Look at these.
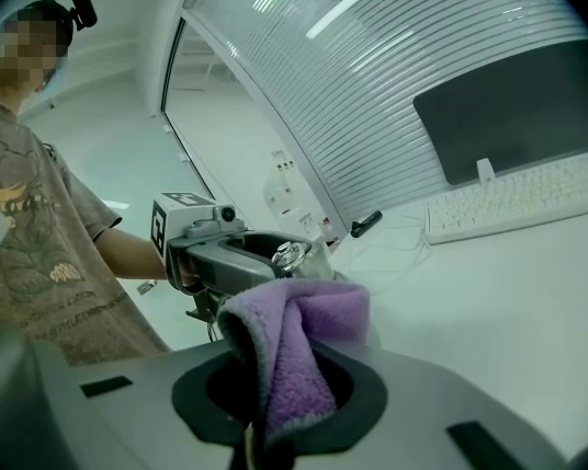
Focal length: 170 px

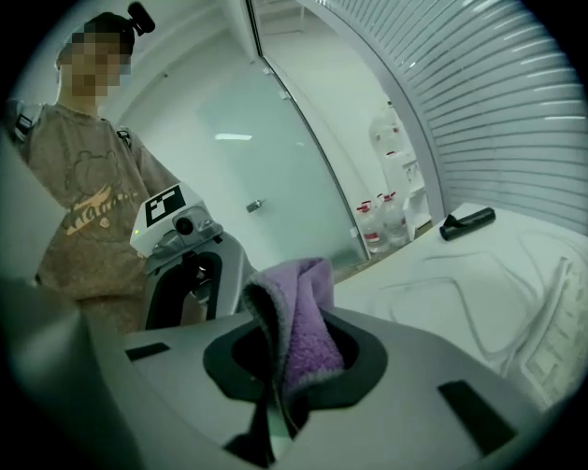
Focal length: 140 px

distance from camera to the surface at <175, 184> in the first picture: 1136 mm
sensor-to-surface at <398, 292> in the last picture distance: 159 mm
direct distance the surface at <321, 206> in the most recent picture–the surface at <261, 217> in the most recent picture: 603 mm
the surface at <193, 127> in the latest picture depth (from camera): 1177 mm
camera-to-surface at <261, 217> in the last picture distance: 1393 mm
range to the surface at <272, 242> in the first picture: 175 mm
